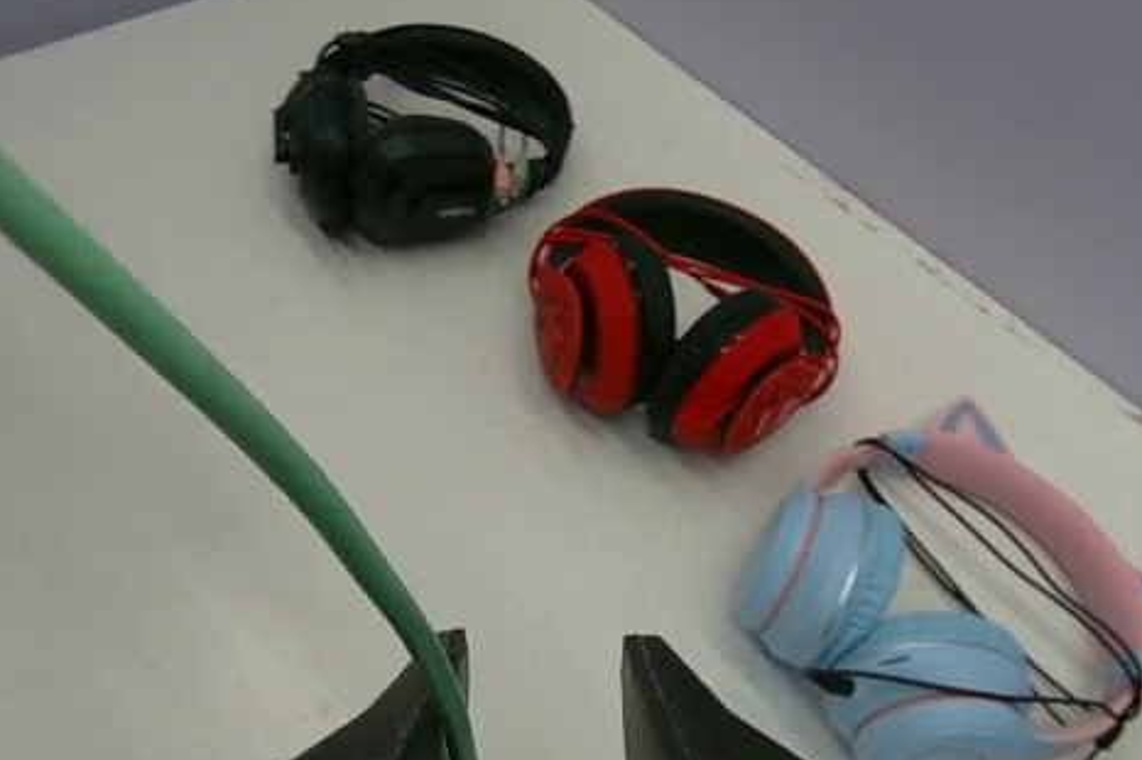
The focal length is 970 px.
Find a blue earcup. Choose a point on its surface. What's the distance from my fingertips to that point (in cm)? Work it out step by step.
Where the fingertips would meet: pixel (543, 651), depth ≈ 14.9 cm
Blue earcup: pixel (819, 579), depth ≈ 40.2 cm
Ahead = object depth − fingertip depth = 40.2 − 14.9 = 25.3 cm
Right of the fingertips ≈ 11.2 cm
Down from the fingertips ≈ 1.0 cm
Straight-line distance = √(ahead² + right² + down²) = √(25.3² + 11.2² + 1.0²) = 27.7 cm
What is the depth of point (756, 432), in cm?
48.3
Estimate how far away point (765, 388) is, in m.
0.463
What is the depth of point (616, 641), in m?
0.453
